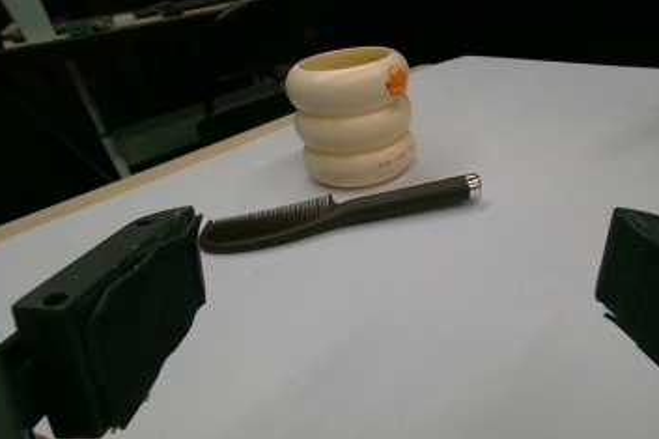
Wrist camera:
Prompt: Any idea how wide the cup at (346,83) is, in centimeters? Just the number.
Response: 9.5

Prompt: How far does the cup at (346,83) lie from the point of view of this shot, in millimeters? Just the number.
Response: 296

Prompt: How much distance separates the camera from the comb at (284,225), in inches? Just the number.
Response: 11.7

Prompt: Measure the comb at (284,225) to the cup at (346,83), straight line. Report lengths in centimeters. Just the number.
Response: 11.3

